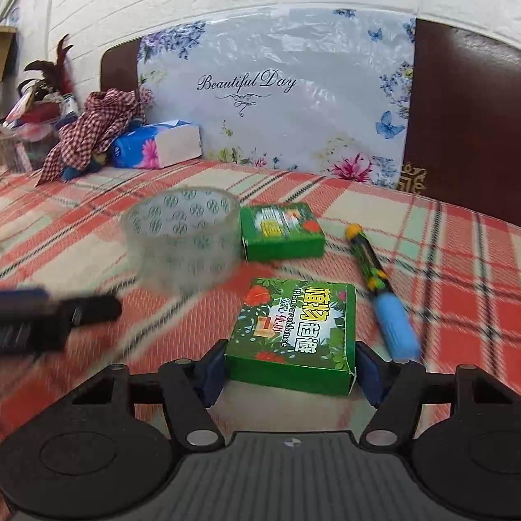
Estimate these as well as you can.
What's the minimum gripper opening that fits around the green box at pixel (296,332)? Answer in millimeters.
approx. 53 millimeters
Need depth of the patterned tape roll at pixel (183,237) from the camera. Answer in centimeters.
approx. 17.1 centimeters
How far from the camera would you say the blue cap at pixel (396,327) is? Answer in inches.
approx. 6.4 inches
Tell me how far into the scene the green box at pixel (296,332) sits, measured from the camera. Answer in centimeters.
approx. 13.0 centimeters
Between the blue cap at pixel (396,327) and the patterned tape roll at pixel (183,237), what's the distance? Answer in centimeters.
approx. 13.4 centimeters
